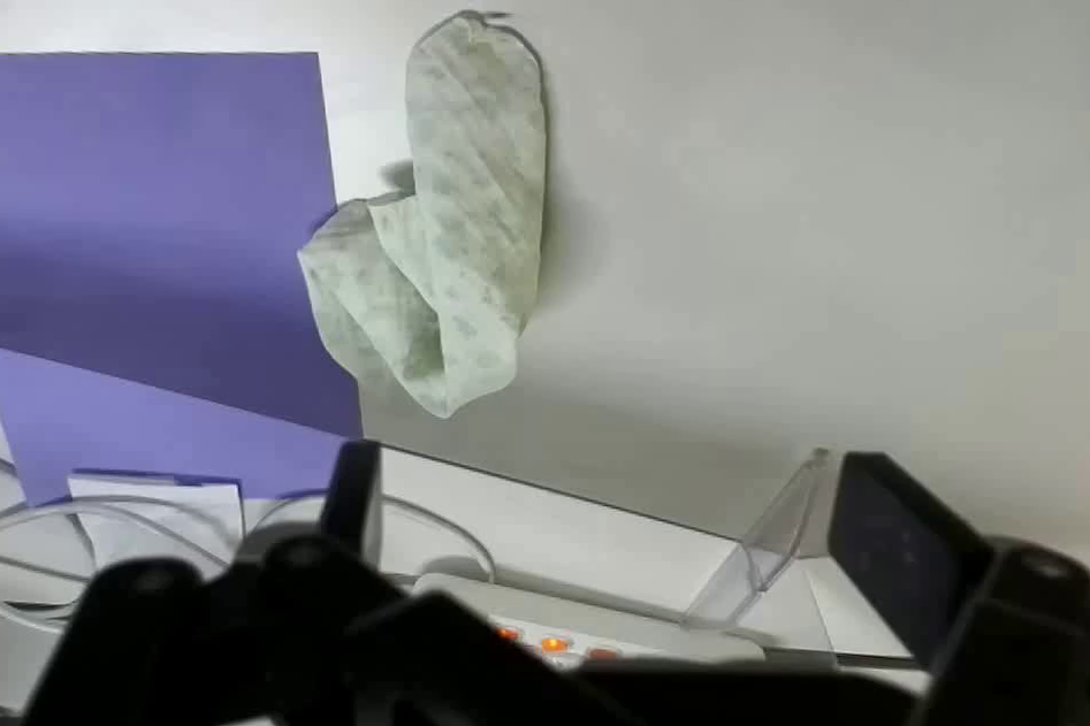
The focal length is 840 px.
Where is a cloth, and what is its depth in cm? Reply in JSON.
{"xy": [421, 258], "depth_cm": 46.8}
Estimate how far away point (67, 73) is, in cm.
45.8
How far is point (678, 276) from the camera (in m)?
0.527
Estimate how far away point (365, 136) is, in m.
0.476
